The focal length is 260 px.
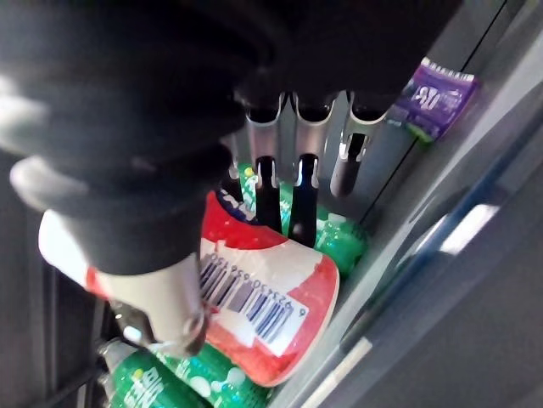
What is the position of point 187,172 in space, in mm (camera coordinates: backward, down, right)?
(-57, -9, -17)

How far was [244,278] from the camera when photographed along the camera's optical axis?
9.6 cm

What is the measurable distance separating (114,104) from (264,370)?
0.303ft

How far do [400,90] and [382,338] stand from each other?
0.078 m

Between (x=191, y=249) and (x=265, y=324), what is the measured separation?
0.041m

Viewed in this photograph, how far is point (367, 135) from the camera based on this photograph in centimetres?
12.5

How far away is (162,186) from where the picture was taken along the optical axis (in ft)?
0.181

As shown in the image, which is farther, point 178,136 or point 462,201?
point 462,201

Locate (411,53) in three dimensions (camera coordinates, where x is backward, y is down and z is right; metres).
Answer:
(-0.061, -0.038, 0.035)

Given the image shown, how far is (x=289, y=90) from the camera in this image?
6.3 centimetres

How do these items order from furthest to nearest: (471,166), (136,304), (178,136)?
(471,166) → (136,304) → (178,136)

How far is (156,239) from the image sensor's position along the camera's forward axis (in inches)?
2.46

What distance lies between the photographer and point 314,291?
0.092 meters

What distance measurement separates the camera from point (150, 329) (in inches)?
3.22

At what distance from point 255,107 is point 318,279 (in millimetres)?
78

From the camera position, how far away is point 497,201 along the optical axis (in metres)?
0.069

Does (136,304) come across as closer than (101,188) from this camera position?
No
